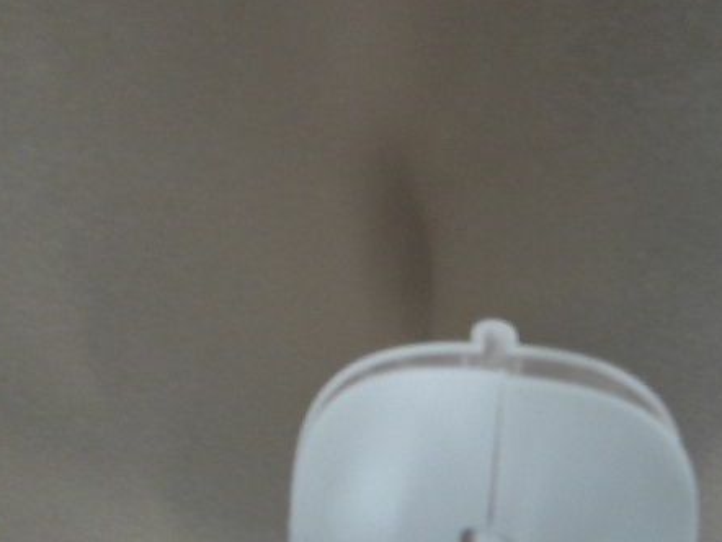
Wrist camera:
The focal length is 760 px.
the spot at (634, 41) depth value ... 5 in
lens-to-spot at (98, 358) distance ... 6 in
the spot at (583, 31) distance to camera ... 5 in
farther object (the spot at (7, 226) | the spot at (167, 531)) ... the spot at (167, 531)
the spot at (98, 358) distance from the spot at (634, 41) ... 5 in
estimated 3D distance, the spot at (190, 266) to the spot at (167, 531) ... 3 in
